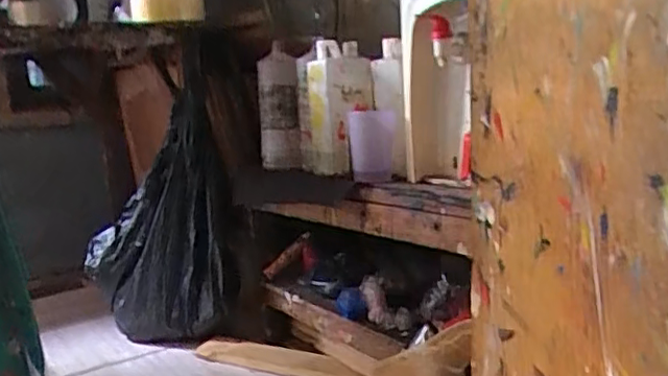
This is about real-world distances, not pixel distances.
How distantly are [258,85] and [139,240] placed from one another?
40.6 cm

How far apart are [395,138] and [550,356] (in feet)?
2.124

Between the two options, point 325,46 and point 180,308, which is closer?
point 325,46

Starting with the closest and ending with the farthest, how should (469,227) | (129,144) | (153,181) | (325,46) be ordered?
(469,227) → (325,46) → (153,181) → (129,144)

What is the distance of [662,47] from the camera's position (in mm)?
285

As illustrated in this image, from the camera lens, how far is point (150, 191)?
125.4 cm

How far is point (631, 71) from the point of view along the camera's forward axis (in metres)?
0.311

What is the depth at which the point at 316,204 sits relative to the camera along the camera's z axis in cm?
99.1

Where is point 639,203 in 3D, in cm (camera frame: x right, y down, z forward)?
(15.1, 0.7, 31.2)

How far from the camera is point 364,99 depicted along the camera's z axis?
42.04 inches

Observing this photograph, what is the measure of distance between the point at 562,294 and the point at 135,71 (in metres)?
1.252

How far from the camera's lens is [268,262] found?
1217 mm

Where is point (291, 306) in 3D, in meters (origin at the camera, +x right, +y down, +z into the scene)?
(-0.077, 0.215, 1.144)

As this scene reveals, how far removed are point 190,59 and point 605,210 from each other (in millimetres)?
1016

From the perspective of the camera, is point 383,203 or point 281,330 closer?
point 383,203

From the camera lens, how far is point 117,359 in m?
1.258

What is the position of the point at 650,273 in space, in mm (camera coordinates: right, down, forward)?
(155, 41, 308)

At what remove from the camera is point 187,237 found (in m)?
1.260

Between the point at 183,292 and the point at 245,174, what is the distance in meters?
0.279

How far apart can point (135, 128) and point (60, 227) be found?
0.421 m

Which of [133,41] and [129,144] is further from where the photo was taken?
[129,144]

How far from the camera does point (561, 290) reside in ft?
1.371

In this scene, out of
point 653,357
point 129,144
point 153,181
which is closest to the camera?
point 653,357
